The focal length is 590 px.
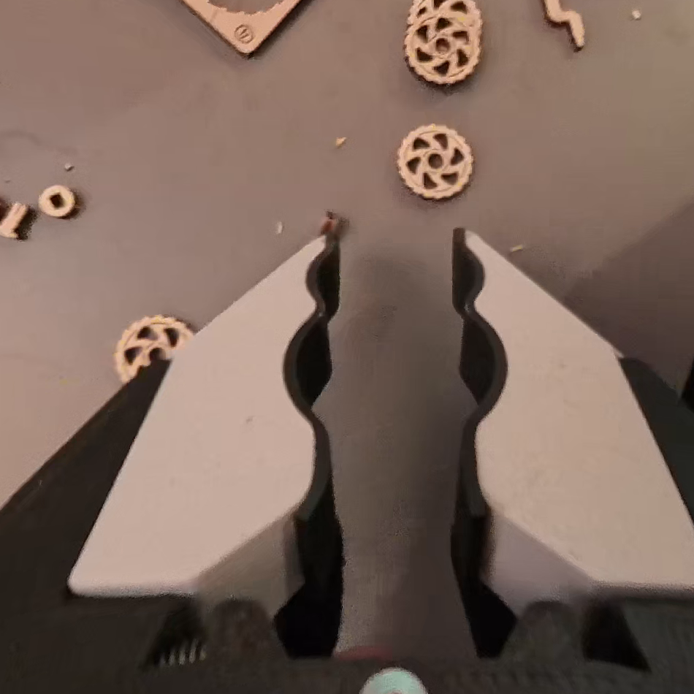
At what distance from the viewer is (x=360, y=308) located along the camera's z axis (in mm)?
166

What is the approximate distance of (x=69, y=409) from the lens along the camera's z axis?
165 mm

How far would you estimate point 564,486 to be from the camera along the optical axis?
72 mm

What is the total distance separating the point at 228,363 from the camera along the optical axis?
95 mm

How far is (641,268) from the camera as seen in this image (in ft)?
0.550

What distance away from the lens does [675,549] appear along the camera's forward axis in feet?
0.212
